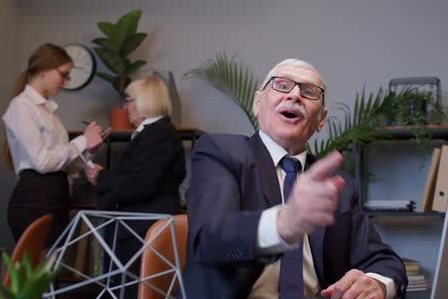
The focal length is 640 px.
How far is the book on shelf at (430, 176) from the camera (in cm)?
378.7
